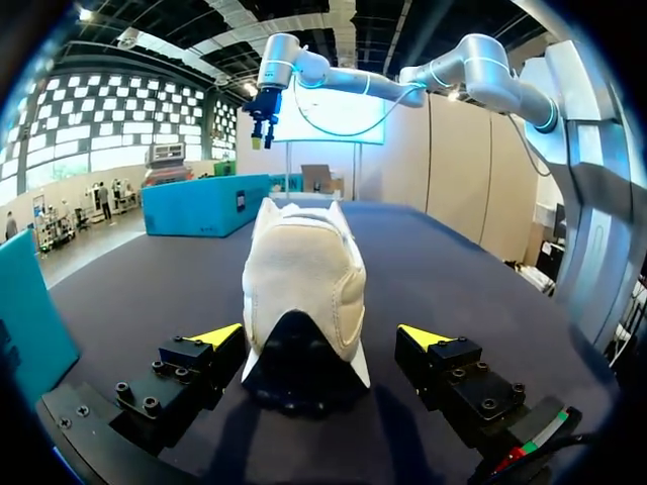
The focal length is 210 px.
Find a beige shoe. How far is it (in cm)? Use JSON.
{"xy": [304, 274], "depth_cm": 9.8}
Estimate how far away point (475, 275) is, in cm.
30.3
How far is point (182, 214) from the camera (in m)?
0.45
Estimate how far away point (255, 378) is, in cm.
11.0
